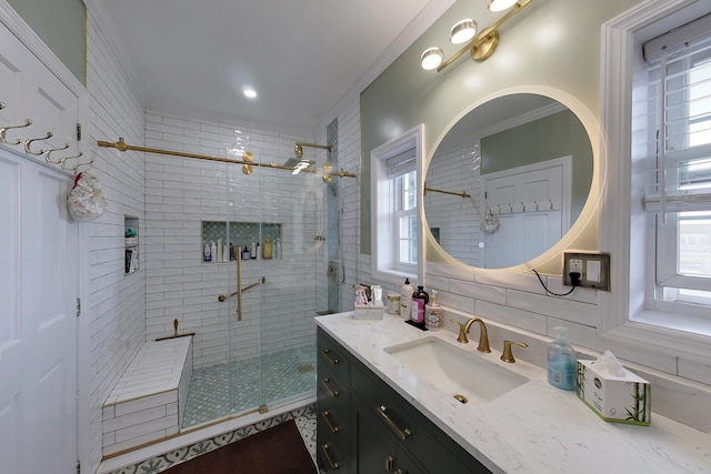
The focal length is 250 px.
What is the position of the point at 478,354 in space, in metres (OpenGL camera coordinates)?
(0.52, -0.50, -1.06)

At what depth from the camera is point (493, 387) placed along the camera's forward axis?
0.99m

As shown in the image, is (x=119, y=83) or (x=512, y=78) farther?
(x=119, y=83)

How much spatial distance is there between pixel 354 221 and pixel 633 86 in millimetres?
1788

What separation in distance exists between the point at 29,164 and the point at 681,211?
2316 millimetres

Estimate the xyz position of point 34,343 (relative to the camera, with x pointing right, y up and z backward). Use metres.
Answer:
(-1.33, -0.44, -1.04)

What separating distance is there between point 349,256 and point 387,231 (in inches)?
22.9

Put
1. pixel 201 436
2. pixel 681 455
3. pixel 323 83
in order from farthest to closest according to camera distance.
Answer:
1. pixel 323 83
2. pixel 201 436
3. pixel 681 455

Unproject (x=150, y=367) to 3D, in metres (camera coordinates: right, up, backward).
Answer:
(-1.66, -1.06, -2.04)

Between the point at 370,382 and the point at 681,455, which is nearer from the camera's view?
the point at 681,455

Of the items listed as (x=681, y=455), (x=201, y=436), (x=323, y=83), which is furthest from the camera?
(x=323, y=83)

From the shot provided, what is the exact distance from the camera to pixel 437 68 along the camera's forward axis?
4.63 ft

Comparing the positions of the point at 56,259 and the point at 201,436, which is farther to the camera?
the point at 201,436

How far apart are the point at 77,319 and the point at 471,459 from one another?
191 centimetres

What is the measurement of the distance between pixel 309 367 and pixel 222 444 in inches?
32.5

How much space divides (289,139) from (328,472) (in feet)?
10.4

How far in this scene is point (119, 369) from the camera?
1.88 meters

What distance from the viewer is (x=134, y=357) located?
2.19 metres

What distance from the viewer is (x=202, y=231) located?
9.20 ft

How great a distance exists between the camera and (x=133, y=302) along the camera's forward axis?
2.22 m

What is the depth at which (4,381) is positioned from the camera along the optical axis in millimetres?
901

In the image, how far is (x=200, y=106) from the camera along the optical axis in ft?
8.45

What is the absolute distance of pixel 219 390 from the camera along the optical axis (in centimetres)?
231
